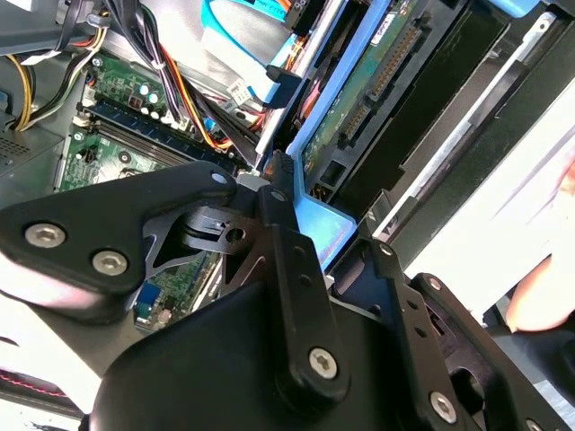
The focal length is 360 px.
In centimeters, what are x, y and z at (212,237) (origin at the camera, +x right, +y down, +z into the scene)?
(-2.2, 0.7, 10.5)

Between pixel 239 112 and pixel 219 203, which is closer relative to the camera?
pixel 219 203

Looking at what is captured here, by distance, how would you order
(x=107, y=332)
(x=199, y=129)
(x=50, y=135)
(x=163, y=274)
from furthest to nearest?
(x=163, y=274)
(x=50, y=135)
(x=199, y=129)
(x=107, y=332)

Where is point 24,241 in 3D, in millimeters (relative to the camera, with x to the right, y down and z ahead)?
(-45, 5, 61)

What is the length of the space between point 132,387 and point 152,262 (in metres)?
0.04

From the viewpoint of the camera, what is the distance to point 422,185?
18.4 cm

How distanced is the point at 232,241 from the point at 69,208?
4.6cm

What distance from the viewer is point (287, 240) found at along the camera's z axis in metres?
0.09

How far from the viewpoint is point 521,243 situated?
0.41m

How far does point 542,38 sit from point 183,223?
164 millimetres

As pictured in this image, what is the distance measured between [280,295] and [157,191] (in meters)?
0.04

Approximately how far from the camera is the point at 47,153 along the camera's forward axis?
12.47 inches

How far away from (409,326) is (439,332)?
3.0cm

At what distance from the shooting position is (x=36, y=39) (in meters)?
0.21

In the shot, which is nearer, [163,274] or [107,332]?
[107,332]

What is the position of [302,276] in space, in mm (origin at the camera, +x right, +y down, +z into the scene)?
(4, 14, 81)

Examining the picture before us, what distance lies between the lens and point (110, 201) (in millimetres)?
79

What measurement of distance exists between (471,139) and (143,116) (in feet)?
0.86

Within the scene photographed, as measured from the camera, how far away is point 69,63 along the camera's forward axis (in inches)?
11.88

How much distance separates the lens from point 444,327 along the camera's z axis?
10.5 centimetres

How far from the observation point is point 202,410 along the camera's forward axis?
0.175 ft

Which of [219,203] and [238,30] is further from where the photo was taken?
[238,30]

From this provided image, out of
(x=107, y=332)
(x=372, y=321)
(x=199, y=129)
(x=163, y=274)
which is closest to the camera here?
(x=107, y=332)
